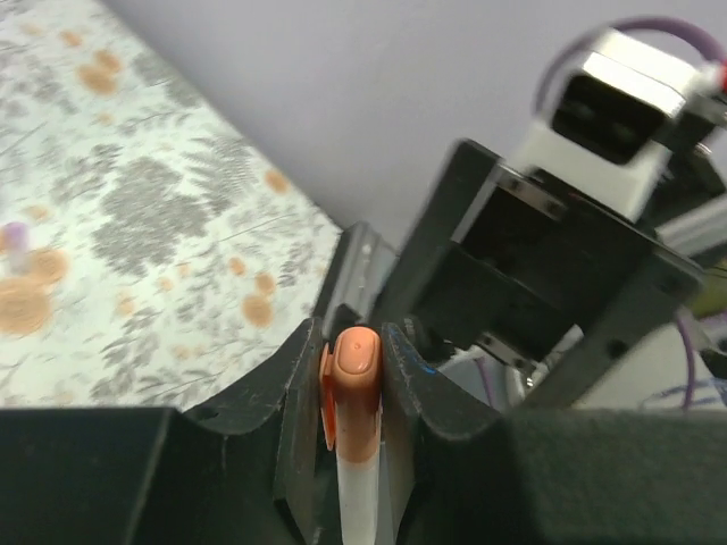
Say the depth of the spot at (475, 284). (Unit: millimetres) 233
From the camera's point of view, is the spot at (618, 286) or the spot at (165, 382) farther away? spot at (165, 382)
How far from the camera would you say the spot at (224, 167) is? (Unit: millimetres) 561
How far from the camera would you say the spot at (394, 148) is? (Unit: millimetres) 638
